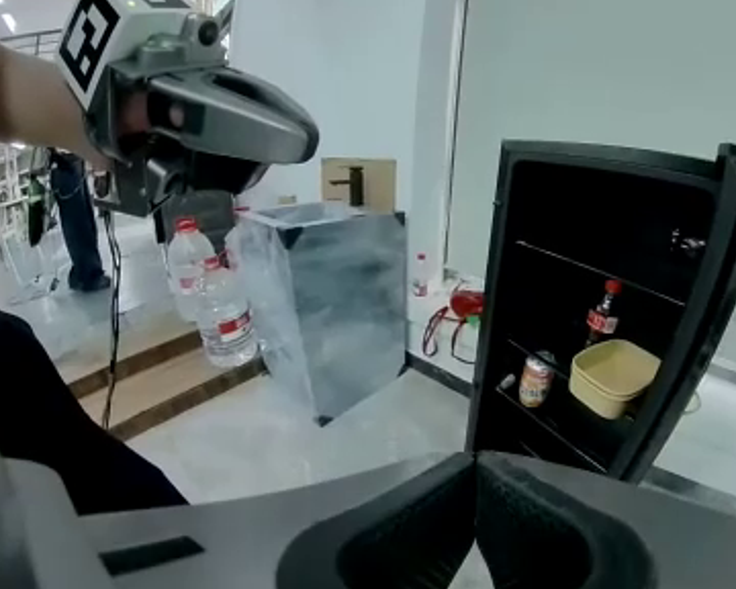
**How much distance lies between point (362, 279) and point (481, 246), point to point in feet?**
Around 1.9 feet.

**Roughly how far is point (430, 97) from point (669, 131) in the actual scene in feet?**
Close to 3.1 feet.

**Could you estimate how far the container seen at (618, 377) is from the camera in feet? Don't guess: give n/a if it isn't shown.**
Looks like 1.3 feet.

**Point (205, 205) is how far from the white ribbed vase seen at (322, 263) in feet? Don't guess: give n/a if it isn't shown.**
n/a

